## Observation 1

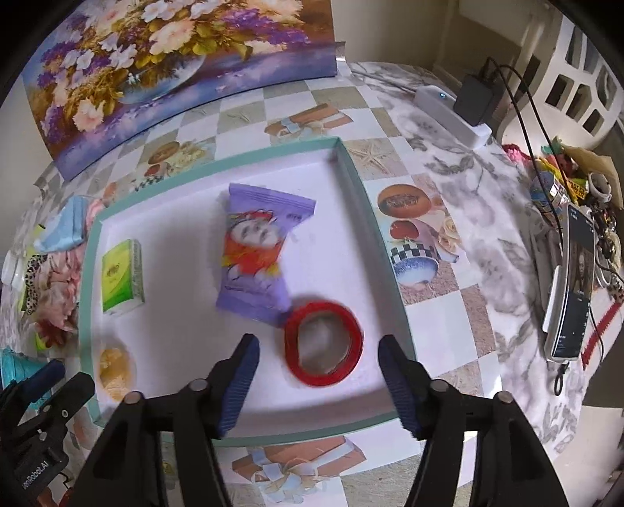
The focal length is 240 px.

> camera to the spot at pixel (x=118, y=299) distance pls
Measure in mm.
159 millimetres
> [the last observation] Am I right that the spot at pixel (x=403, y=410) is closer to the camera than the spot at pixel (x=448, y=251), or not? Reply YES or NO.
YES
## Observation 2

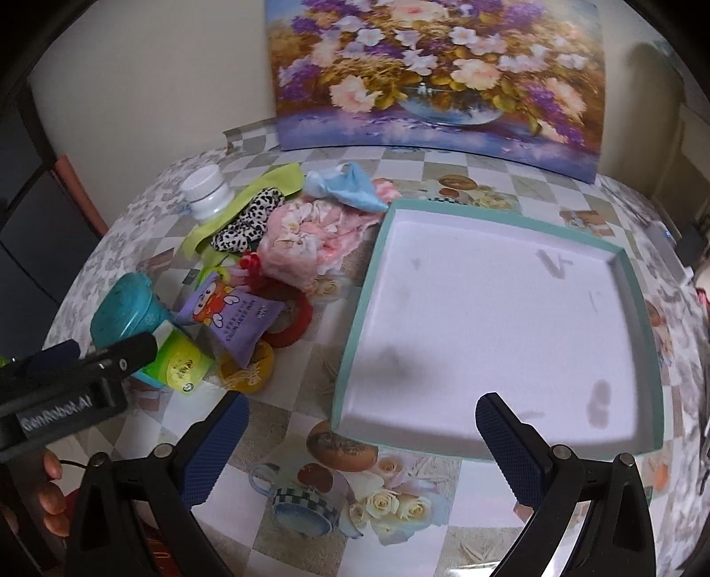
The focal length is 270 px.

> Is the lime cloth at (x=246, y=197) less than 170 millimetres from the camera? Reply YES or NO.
NO
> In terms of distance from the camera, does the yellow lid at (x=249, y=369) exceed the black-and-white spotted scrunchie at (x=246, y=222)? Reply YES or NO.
NO
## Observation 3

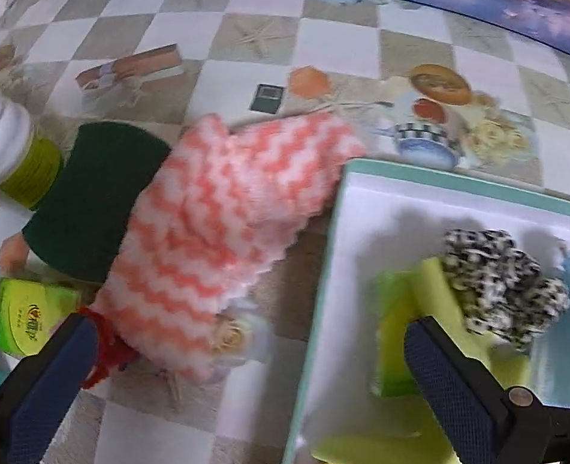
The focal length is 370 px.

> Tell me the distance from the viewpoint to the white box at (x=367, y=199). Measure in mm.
214 millimetres
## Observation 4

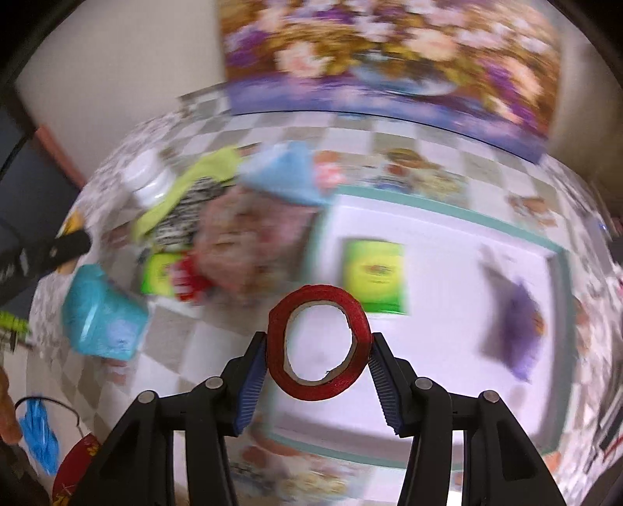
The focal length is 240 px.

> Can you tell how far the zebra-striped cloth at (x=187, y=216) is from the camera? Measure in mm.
194 millimetres
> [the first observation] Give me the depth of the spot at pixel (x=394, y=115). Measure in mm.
249 millimetres
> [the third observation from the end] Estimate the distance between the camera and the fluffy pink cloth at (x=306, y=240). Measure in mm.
225 millimetres
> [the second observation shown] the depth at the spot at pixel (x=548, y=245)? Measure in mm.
246 millimetres
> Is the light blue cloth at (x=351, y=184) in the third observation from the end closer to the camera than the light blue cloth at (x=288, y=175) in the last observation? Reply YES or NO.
NO
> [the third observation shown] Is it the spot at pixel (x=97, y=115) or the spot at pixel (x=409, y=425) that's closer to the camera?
the spot at pixel (x=409, y=425)
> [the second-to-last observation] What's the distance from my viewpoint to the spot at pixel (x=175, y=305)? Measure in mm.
175 millimetres
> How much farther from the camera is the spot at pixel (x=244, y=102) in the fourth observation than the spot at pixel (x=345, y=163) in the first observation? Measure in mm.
147 millimetres
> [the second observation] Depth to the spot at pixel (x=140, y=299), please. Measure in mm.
172 millimetres
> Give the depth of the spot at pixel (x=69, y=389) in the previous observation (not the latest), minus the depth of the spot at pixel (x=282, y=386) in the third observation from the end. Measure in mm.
-131 millimetres
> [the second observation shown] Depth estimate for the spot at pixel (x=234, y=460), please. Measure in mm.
180 millimetres
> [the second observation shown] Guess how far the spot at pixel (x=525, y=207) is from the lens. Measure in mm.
286 millimetres
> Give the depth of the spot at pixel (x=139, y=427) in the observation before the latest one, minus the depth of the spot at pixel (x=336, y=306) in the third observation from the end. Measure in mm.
-68 millimetres
